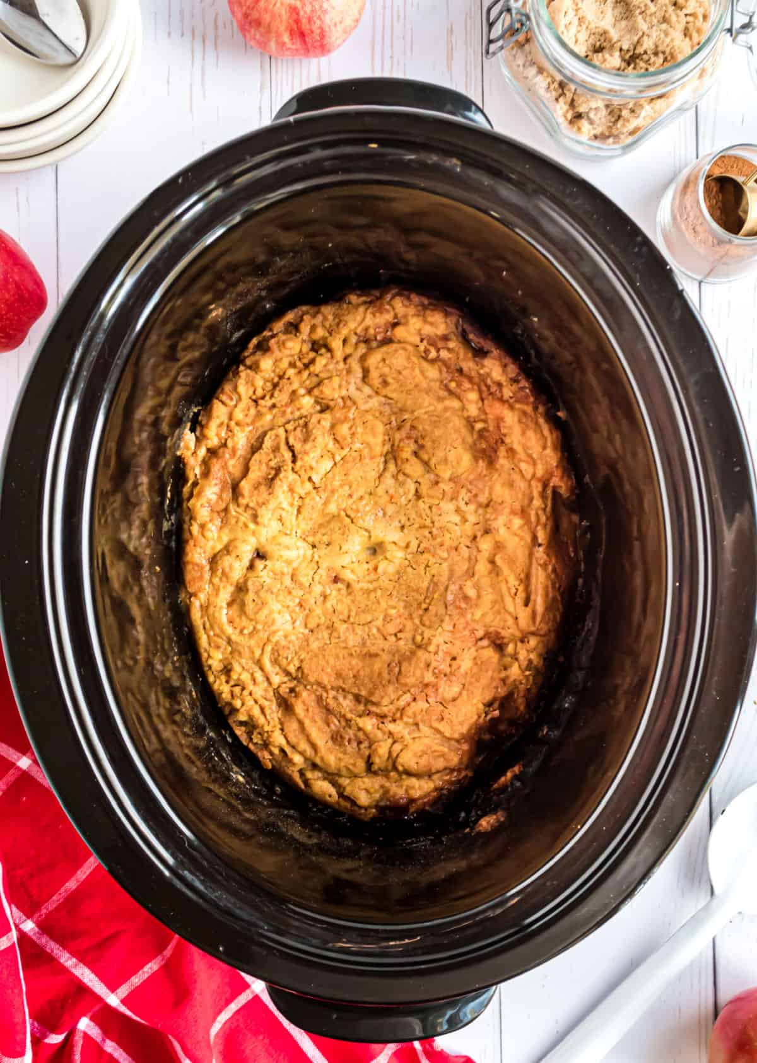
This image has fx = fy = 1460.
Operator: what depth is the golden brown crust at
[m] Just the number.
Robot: 0.666
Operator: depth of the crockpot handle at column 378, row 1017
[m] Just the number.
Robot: 0.595
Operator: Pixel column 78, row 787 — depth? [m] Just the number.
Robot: 0.576
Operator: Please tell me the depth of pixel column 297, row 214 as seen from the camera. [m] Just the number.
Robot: 0.616
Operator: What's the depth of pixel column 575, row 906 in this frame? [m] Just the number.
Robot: 0.580
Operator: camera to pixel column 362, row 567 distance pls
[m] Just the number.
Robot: 0.665
